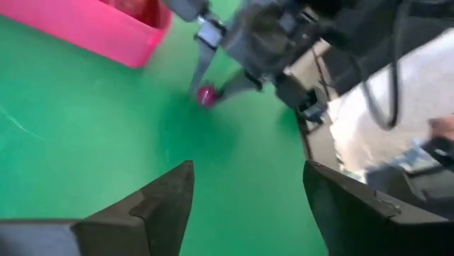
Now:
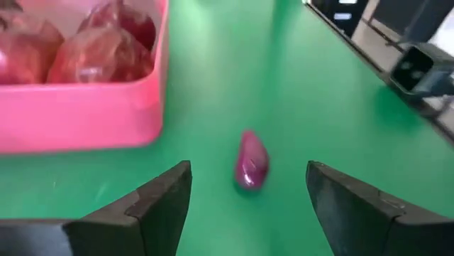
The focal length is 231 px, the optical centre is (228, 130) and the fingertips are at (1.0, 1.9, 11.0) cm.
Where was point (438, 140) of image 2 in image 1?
[301, 150]
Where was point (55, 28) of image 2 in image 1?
out of view
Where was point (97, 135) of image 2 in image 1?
[106, 46]
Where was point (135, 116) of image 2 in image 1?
[141, 48]
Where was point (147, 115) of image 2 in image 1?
[147, 50]
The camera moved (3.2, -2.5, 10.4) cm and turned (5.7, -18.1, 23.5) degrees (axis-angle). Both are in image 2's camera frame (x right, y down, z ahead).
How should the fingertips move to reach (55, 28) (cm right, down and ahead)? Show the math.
Same point in image 1: out of view, so can't triangulate
Depth ≈ 20.3 cm
Right of the camera ≈ -15.5 cm
Down from the camera ≈ -9.1 cm
From the fingertips = (right, down, depth) - fingertips = (-15.5, -9.1, 20.3) - (1.0, 1.9, 11.0) = (-16.5, -11.0, 9.3) cm
Between the fingers? no
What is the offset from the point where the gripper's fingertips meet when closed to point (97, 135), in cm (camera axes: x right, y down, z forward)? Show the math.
Same point in image 1: (106, 46)
Lens distortion: small
Corrected for the turn = (106, 46) rotated by (-5.7, 18.1, -23.5) degrees = (173, 113)
Shift in x = 173 - 97 = 76 px
Pixels from centre = 173 - 228 = -55 px
Depth = (focal length · move right - pixels from centre · move ahead) / shift = (231 · 3.2 - (-55) · 10.4) / 76 = (739.2 - (-572)) / 76 = 1311.2 / 76 = 17.3 cm
Right of the camera = (x - centre x) · depth / focal length = (97 - 228) · 17.3 / 231 = -9.8 cm
Down from the camera = (y - centre y) · depth / focal length = (135 - 130) · 17.3 / 231 = 0.4 cm
From the fingertips = (right, down, depth) - fingertips = (-9.8, 0.4, 17.3) - (1.0, 1.9, 11.0) = (-10.8, -1.5, 6.3) cm
Between the fingers? no
